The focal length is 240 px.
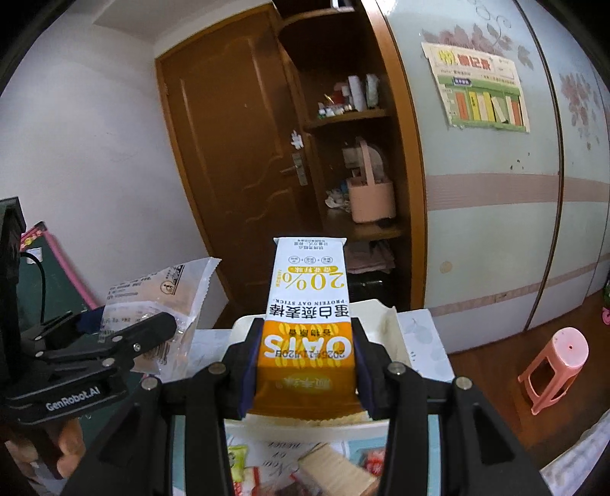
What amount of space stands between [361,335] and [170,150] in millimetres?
1652

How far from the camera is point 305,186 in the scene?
1.314 meters

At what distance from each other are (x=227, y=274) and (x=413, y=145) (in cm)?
152.6

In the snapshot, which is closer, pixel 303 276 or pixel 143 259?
pixel 303 276

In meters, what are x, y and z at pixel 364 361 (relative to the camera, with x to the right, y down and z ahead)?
(0.023, 0.038, 0.082)

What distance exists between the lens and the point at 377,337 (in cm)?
44.4

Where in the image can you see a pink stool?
[556, 362]

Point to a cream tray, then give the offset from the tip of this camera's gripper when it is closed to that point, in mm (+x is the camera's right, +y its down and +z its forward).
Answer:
(396,336), offset (156, 90, 237)

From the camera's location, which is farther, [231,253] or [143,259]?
[231,253]

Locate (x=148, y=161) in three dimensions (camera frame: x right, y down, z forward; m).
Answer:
(-0.923, -0.597, 1.049)

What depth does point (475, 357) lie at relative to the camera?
90.4cm

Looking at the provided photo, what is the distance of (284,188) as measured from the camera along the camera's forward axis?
4.381 ft

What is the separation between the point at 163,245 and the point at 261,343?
1353 millimetres

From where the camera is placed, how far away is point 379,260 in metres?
1.068

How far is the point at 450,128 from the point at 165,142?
1.554m

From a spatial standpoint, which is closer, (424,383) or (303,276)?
(424,383)

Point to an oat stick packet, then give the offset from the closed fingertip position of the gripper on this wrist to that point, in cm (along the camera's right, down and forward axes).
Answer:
[309,316], offset (0.0, -1.1, -2.1)

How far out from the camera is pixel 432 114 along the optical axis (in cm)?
51.7

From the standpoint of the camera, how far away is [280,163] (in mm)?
1264

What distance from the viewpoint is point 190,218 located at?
1.443m
